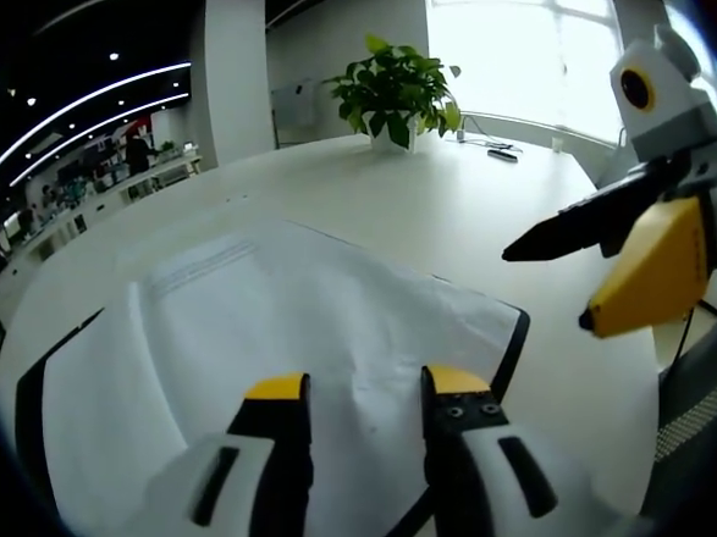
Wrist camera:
Comparing how far the spot at (337, 433) and the paper at (287, 309) are from the camera, the farther is the paper at (287, 309).
From where the picture was taken, the spot at (262, 292) is about 182 millimeters away.
Along the camera's viewing axis, the spot at (215, 136) is 2065 millimeters out.
Taking depth into account, the spot at (215, 136) and the paper at (287, 309) are 2728 millimeters apart.
The distance of the spot at (411, 247) from the spot at (337, 433) is about 184 millimeters.
